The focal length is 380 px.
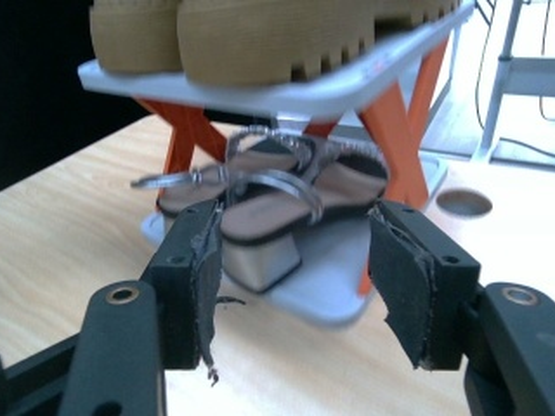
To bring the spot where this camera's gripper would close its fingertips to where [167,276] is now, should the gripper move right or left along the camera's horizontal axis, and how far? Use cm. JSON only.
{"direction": "left", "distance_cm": 2.6}

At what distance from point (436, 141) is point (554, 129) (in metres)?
0.51

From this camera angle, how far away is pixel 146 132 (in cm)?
61.7

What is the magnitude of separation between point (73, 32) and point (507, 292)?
1407 mm

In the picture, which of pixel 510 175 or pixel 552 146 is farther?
pixel 552 146

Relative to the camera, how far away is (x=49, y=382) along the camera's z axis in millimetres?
61

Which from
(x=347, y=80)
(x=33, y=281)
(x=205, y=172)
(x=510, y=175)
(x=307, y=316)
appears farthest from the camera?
(x=510, y=175)

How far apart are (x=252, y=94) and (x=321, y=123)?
0.30m

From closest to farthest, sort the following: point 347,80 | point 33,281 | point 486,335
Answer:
point 486,335 < point 347,80 < point 33,281

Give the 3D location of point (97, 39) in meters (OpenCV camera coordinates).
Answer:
(-0.117, -0.110, 0.241)

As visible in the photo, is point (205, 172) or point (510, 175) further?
point (510, 175)

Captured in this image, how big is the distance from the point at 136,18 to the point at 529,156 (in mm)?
1746

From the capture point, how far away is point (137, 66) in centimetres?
24.0

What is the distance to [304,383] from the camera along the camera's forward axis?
242 mm

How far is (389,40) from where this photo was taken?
9.30 inches

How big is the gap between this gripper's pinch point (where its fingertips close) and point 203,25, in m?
0.13

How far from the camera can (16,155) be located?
1089 mm

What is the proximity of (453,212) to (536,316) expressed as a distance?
0.33 metres

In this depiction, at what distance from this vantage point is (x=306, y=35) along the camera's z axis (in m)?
0.18

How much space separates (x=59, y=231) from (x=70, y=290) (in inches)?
4.27

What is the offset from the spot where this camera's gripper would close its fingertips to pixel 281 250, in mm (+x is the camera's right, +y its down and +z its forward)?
(-2, 26, 176)

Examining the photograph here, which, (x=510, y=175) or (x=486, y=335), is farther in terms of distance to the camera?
(x=510, y=175)

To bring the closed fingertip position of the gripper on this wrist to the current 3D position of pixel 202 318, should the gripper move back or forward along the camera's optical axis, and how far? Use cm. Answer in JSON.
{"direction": "back", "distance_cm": 3.4}

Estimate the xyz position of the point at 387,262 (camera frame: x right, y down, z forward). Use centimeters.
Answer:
(2.7, 1.3, 9.2)

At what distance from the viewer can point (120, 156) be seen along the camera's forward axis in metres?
0.56

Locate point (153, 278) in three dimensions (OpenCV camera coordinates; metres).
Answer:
(-0.024, 0.014, 0.072)

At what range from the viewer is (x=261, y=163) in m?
0.43
